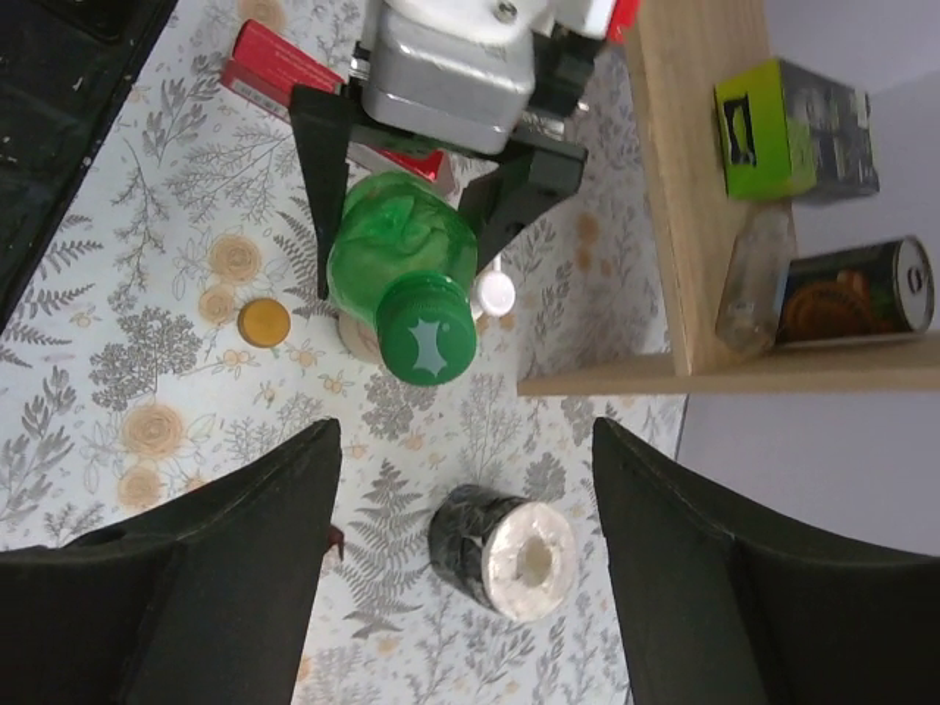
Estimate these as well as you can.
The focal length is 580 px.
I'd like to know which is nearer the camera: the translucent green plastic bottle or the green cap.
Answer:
Going with the green cap.
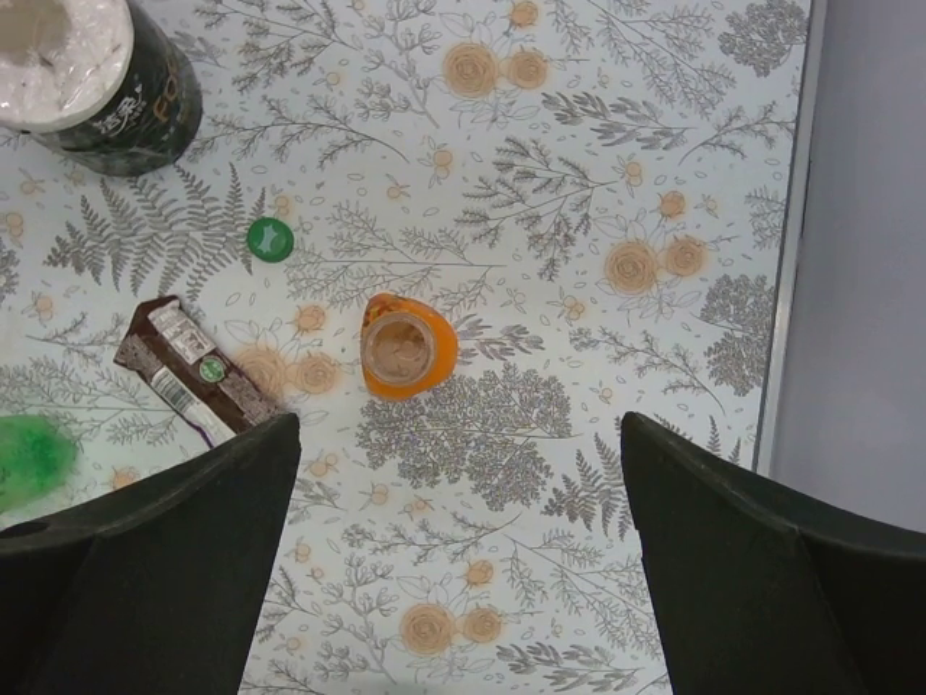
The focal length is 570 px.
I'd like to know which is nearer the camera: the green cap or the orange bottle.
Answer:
Going with the orange bottle.
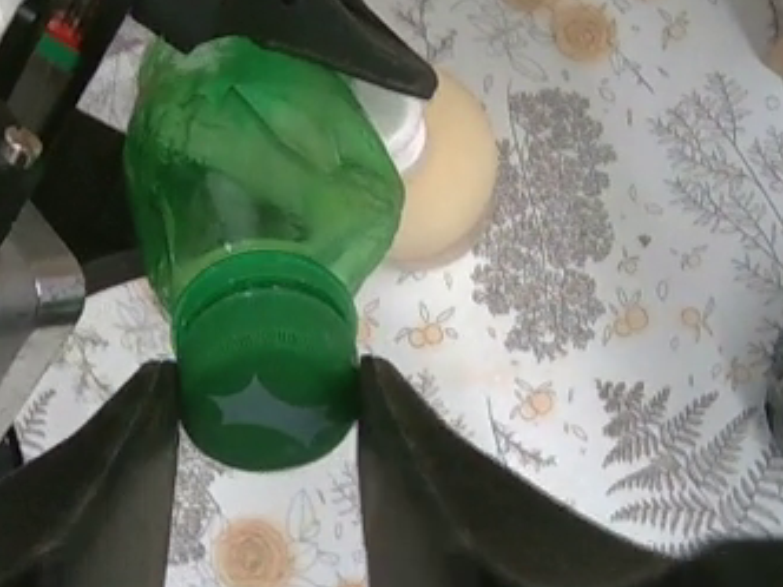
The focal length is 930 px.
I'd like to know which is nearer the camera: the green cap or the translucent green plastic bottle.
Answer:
Going with the green cap.
